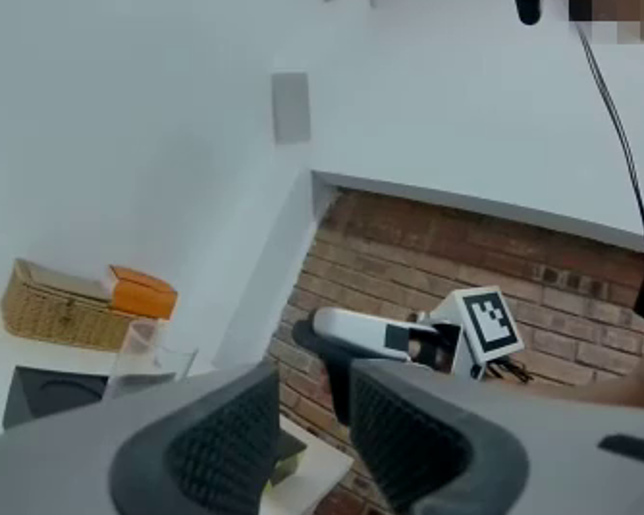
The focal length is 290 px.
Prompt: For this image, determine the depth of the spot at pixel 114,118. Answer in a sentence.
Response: The range from the camera to the spot at pixel 114,118 is 49.2 cm.

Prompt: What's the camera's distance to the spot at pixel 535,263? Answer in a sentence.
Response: In this image, the depth of the spot at pixel 535,263 is roughly 70.0 cm.

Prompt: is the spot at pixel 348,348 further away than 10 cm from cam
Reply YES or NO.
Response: YES

